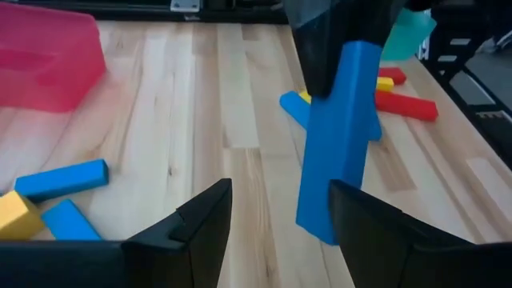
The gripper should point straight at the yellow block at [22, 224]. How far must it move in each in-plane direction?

left: 21.1 centimeters, then down: 8.1 centimeters

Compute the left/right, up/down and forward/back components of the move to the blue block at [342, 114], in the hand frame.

right: 2.6 centimeters, then up: 3.0 centimeters, then forward: 1.4 centimeters

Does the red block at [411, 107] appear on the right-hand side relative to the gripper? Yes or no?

yes

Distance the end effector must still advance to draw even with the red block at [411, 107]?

26.8 centimeters

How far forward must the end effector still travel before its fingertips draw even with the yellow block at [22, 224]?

8.5 centimeters

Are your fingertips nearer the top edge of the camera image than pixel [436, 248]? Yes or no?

yes

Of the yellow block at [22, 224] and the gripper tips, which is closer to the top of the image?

the gripper tips

